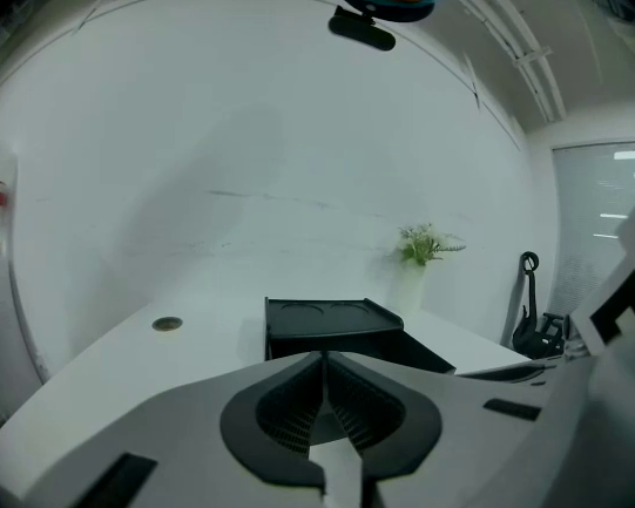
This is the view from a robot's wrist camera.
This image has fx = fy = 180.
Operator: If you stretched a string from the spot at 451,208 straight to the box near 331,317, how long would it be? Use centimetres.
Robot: 72
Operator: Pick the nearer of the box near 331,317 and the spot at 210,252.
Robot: box near 331,317
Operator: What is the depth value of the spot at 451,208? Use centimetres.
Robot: 64
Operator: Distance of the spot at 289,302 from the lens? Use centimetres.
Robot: 34
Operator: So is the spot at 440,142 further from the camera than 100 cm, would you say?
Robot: no
